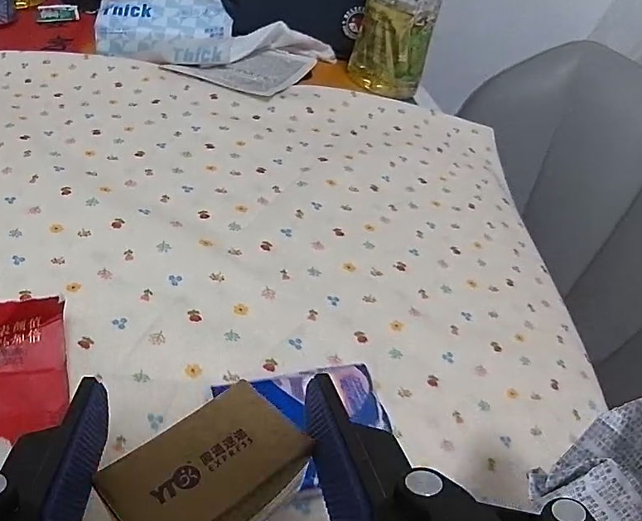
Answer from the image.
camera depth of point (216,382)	9 inches.
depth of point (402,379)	10 inches.
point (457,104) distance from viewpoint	42 inches.
